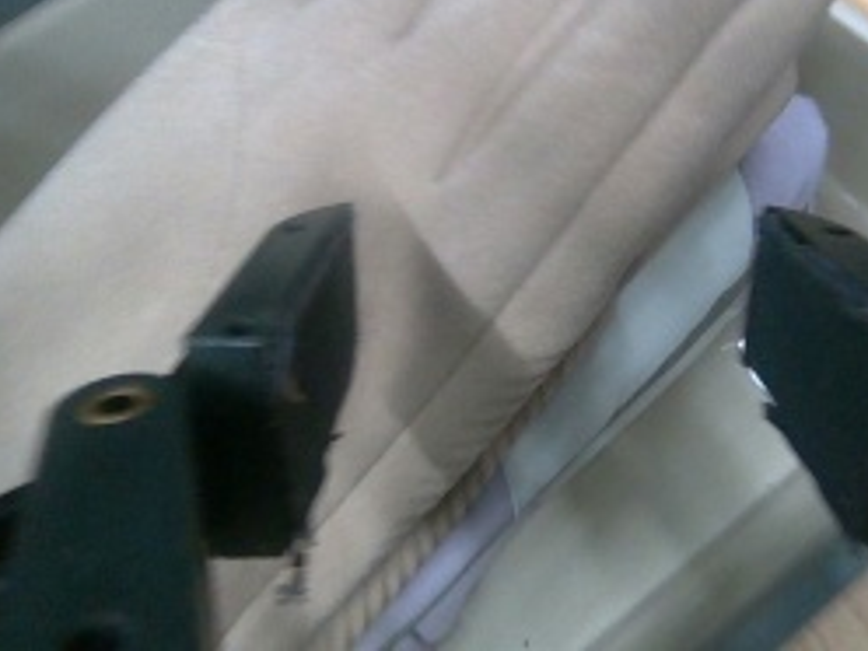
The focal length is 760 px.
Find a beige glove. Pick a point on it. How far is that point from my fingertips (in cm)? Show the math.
Where the fingertips would meet: at (538, 274), depth ~ 11.2 cm
Beige glove: at (491, 71), depth ~ 12.4 cm
Forward = object depth - fingertip depth = 12.4 - 11.2 = 1.2 cm
Right of the fingertips ~ -0.7 cm
Down from the fingertips ~ -3.2 cm
Straight-line distance = sqrt(forward**2 + right**2 + down**2) = sqrt(1.2**2 + (-0.7)**2 + (-3.2)**2) = 3.5 cm
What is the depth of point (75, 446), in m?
0.063
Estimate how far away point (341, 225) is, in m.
0.094
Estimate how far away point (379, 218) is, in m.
0.121
